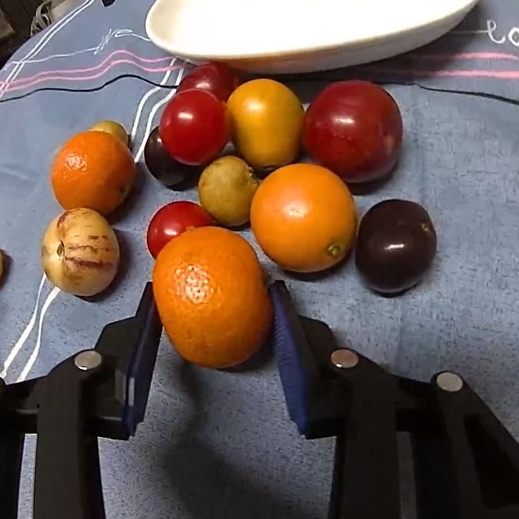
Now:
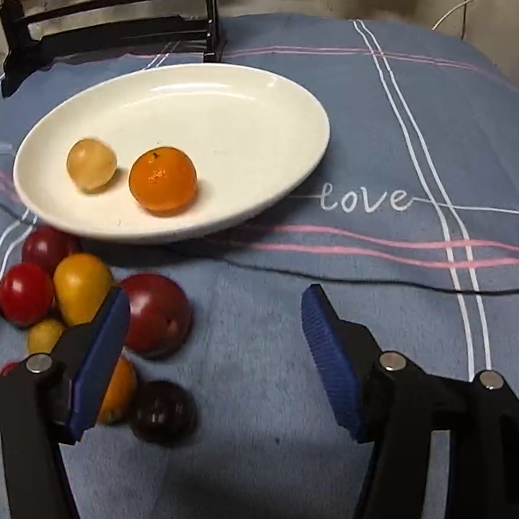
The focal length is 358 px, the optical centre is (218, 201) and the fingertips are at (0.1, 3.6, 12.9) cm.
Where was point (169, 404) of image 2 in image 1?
[414, 223]
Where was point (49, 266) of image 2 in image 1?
[219, 96]
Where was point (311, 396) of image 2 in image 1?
out of view
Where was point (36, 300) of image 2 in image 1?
[212, 130]
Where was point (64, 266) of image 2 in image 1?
[239, 93]
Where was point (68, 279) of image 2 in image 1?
[247, 105]
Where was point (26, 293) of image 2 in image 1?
[199, 122]
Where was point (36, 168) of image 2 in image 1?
[174, 21]
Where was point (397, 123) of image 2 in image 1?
out of view
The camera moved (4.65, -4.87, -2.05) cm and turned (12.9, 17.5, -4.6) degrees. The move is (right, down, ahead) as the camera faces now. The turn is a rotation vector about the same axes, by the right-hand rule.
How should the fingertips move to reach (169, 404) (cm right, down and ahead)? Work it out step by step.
In image 1: (414, 223)
Lens distortion: too large to triangulate
Depth ≈ 12.8 cm
Right of the camera ≈ -2.0 cm
Down from the camera ≈ 8.3 cm
From the fingertips = (right, down, depth) - fingertips = (-2.0, 8.3, 12.8) - (0.1, 3.6, 12.9) = (-2.1, 4.7, -0.1) cm
Between the fingers? no
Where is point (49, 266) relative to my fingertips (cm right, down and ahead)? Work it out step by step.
In image 1: (219, 96)
Lens distortion: too large to triangulate
Depth ≈ 18.8 cm
Right of the camera ≈ -9.8 cm
Down from the camera ≈ 3.7 cm
From the fingertips = (right, down, depth) - fingertips = (-9.8, 3.7, 18.8) - (0.1, 3.6, 12.9) = (-9.9, 0.1, 5.9) cm
Between the fingers? no
